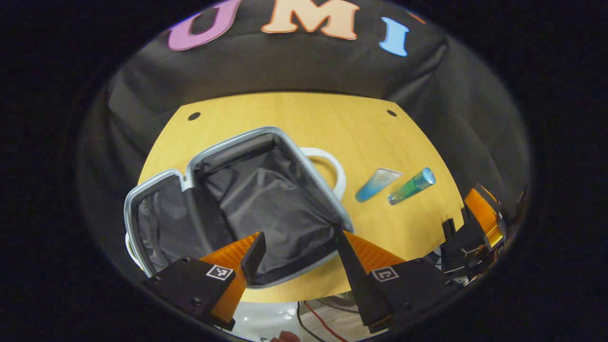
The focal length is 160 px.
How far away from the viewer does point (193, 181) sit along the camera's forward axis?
225mm

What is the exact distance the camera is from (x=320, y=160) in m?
0.376

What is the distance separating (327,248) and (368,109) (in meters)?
0.622

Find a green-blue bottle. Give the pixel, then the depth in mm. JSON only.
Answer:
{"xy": [411, 186], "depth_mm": 255}

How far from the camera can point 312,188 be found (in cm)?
27.7

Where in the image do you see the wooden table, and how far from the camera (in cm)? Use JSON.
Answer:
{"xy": [333, 123], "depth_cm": 46.7}

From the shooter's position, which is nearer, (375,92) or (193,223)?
(193,223)

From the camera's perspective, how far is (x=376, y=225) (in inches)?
11.66

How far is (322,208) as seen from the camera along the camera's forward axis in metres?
0.266

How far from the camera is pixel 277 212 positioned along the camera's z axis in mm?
275

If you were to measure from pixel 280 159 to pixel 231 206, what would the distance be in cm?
16.1

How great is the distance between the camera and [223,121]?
422 mm

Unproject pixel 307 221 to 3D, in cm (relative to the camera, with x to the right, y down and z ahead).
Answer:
(0.8, 10.0, 26.9)

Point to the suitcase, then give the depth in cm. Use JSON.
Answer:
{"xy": [247, 200], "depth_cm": 27.9}

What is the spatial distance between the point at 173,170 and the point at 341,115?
54.4 cm

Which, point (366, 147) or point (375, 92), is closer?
point (366, 147)

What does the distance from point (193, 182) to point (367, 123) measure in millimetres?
562

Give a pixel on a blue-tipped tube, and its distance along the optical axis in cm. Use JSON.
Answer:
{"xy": [377, 184], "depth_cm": 26.0}

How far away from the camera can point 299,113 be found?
480 millimetres

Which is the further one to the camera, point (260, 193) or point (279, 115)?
point (279, 115)

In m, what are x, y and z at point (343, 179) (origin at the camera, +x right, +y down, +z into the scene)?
(0.082, 0.013, 0.303)
